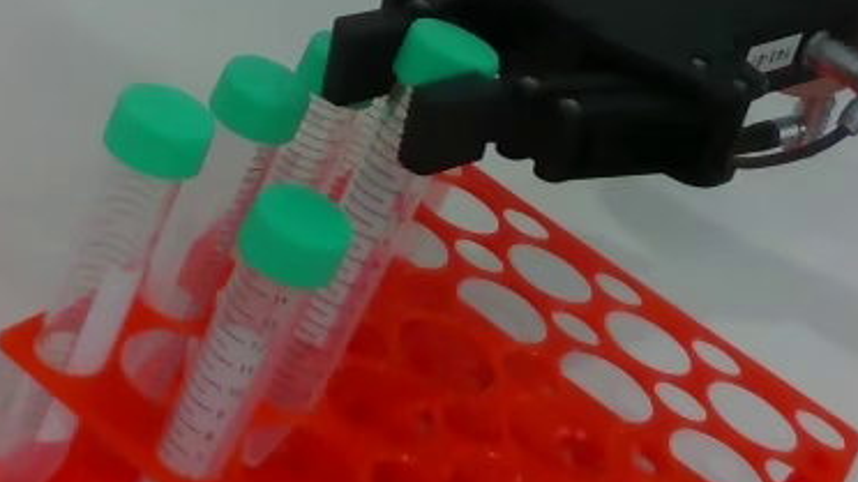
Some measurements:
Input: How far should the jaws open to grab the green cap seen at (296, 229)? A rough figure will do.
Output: Something like 2cm.
